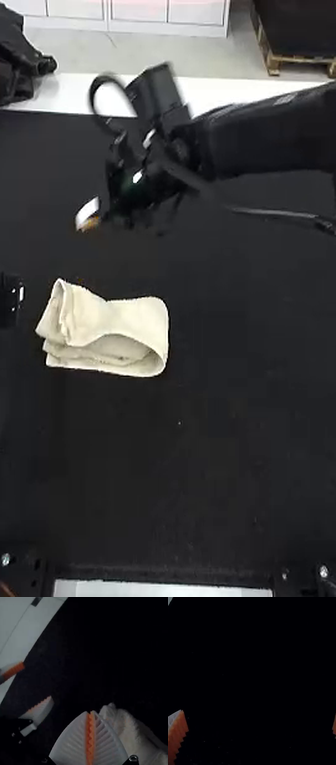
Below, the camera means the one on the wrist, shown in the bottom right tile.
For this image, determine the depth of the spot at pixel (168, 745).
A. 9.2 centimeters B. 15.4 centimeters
A
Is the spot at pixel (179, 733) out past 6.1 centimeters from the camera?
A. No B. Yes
B
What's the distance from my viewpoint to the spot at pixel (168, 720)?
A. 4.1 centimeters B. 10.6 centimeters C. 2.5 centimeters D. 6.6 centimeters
B
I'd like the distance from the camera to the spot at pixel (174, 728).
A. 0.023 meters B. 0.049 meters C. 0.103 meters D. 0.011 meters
C
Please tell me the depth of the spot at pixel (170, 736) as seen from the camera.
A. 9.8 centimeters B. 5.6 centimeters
A
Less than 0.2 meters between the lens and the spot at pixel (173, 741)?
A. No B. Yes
B
